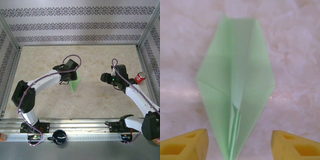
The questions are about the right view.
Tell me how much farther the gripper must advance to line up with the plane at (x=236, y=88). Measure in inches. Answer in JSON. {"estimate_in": 4.2}
